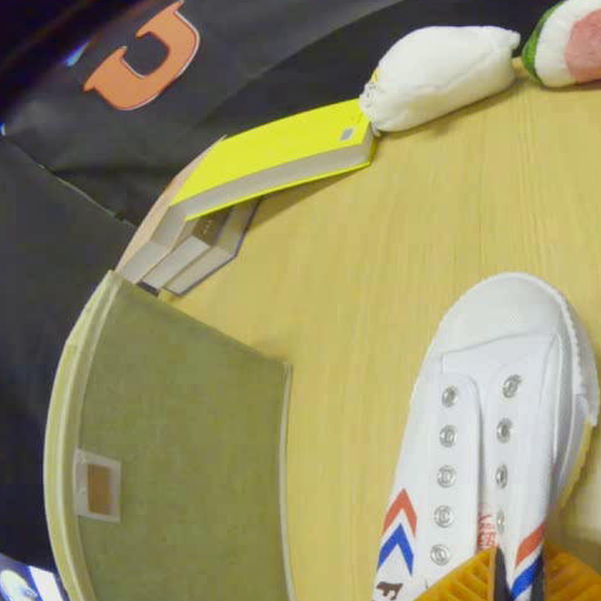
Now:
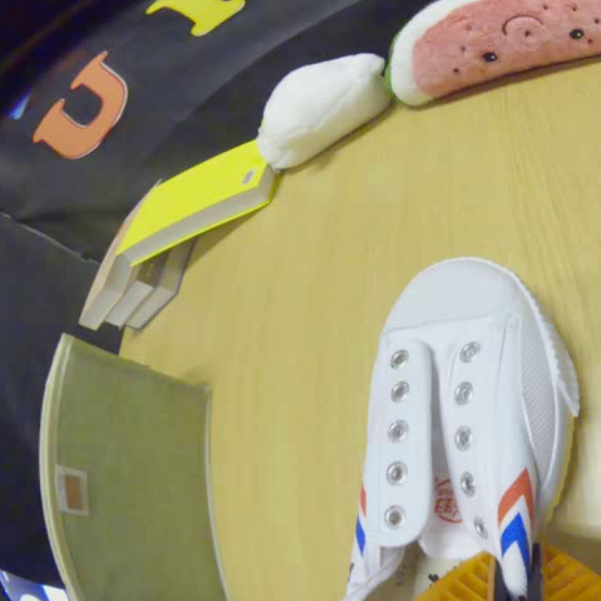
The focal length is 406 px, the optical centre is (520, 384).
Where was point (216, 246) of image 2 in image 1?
[293, 207]
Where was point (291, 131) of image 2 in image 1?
[415, 88]
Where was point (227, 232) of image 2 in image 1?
[310, 192]
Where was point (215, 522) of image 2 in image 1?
[285, 531]
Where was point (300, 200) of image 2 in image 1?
[405, 165]
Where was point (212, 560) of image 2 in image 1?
[278, 577]
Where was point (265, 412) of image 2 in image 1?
[388, 398]
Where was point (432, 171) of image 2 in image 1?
out of view
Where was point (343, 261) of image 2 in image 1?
[504, 231]
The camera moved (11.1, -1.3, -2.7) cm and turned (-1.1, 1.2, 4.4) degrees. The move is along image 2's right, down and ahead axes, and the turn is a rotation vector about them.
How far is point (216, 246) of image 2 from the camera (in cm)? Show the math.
In image 1: (293, 207)
Lens distortion: too large to triangulate
Depth by eye ≈ 40.8 cm
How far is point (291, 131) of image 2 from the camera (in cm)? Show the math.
In image 1: (415, 88)
Lens distortion: too large to triangulate
Depth by eye ≈ 28.9 cm
